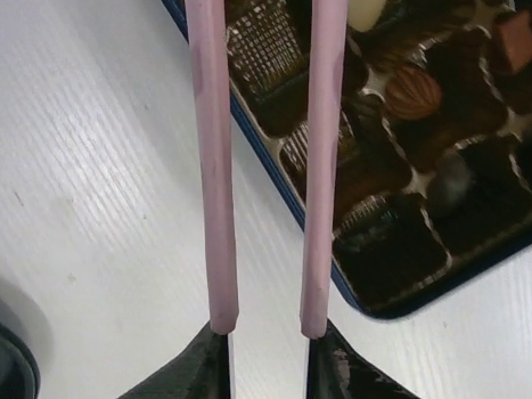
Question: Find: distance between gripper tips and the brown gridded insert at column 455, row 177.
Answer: Measured from the fingertips, the brown gridded insert at column 455, row 177 is 120 mm away.

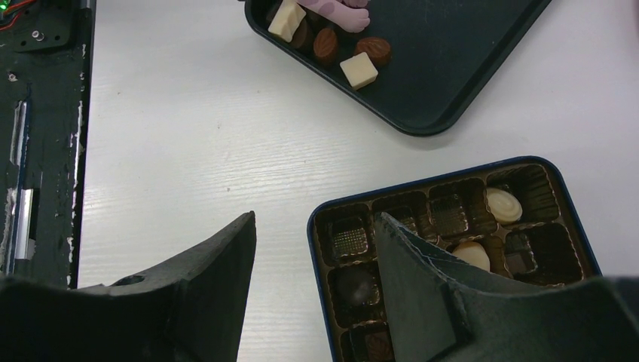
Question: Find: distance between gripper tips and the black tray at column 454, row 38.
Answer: Measured from the fingertips, the black tray at column 454, row 38 is 265 mm away.

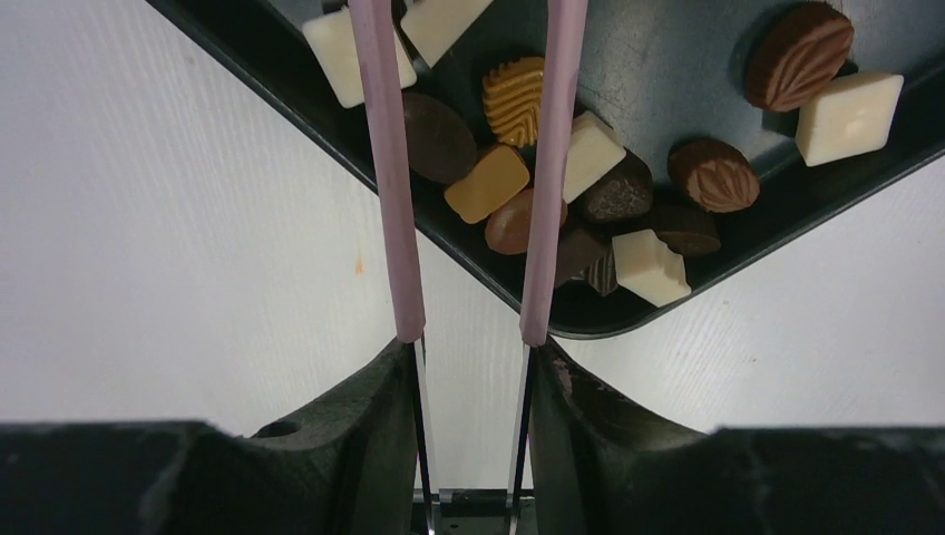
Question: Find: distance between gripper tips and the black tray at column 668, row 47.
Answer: Measured from the fingertips, the black tray at column 668, row 47 is 119 mm away.

